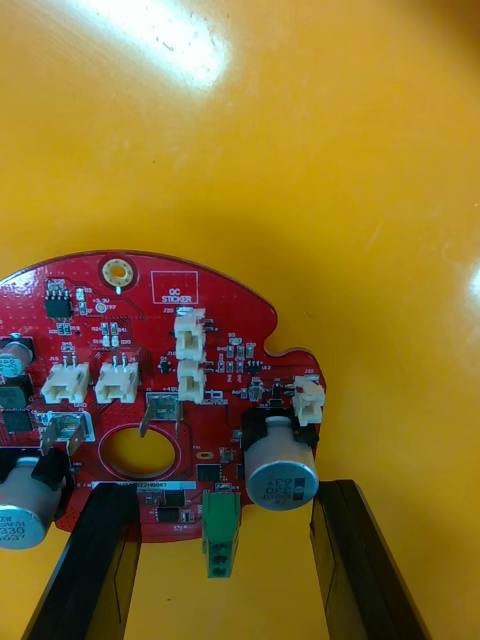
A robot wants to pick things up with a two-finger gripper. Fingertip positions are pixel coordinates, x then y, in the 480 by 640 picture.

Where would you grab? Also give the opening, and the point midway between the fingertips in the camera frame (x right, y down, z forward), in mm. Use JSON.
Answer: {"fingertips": [[57, 265], [112, 468]], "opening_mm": 54, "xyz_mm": [-31, 16, 86]}

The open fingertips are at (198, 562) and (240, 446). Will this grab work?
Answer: No

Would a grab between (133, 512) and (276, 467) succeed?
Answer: No

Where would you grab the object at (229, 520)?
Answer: [[160, 515], [271, 526]]

